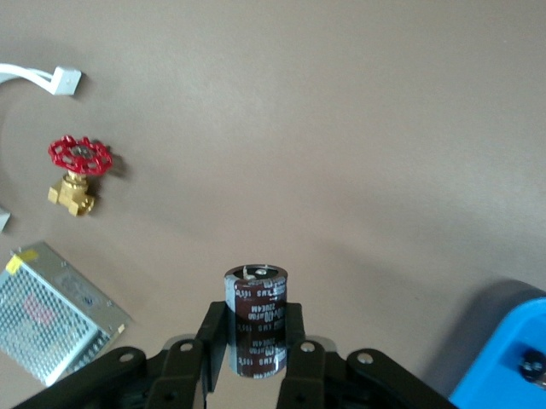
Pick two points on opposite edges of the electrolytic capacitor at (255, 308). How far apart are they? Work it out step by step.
Physical size ≈ 5.1 cm
Endpoints: (255, 264), (257, 378)
Apparent size = √((257 − 255)² + (378 − 264)²) = 114 px
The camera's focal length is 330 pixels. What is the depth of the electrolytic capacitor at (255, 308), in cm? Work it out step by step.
Depth = focal length × physical size / apparent size = 330 × 5.1 / 114 = 14.8 cm
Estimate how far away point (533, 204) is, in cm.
29.4
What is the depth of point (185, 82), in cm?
30.9
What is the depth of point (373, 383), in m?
0.099
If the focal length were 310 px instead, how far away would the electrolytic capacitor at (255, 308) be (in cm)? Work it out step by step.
Depth = focal length × physical size / apparent size = 310 × 5.1 / 114 = 13.9 cm
